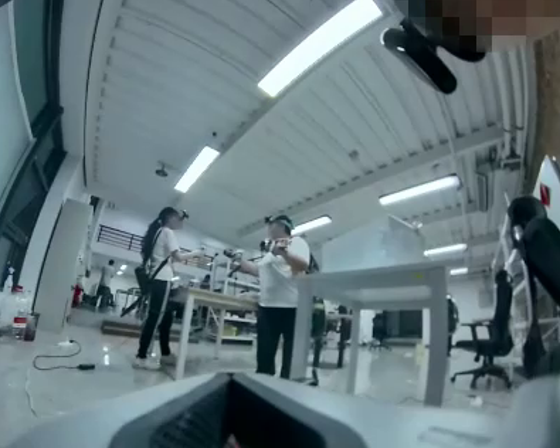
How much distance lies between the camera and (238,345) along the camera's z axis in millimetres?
3707

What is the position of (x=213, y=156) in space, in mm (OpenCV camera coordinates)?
(-787, -859, 2578)

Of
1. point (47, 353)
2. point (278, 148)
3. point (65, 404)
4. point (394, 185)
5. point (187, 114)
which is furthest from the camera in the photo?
point (394, 185)

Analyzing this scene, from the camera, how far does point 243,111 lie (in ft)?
8.04

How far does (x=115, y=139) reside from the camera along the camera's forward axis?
8.298 ft

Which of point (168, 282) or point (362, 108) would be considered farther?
point (362, 108)

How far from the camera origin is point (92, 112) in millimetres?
1960

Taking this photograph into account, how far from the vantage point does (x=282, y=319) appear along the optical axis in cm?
164.5

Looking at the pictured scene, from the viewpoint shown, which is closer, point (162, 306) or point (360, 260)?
point (360, 260)

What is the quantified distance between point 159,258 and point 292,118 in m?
2.16

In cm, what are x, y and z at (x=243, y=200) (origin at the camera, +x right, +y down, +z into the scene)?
(-69.7, -46.6, 417.3)

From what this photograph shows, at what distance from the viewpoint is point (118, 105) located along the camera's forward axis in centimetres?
208.2

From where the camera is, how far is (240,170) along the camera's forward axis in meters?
3.40

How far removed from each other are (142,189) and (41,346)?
3.36 metres

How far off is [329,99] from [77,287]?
4.68 m

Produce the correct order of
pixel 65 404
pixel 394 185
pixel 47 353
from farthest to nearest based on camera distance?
pixel 394 185
pixel 47 353
pixel 65 404

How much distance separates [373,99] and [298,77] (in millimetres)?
875

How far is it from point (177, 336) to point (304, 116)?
3.76m

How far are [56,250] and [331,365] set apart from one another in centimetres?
404.8

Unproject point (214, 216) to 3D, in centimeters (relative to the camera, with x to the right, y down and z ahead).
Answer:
(-143.4, -20.5, 467.7)

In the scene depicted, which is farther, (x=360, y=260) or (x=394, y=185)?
(x=394, y=185)

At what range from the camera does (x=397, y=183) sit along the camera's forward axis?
11.542 feet

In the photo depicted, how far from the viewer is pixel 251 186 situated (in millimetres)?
3785
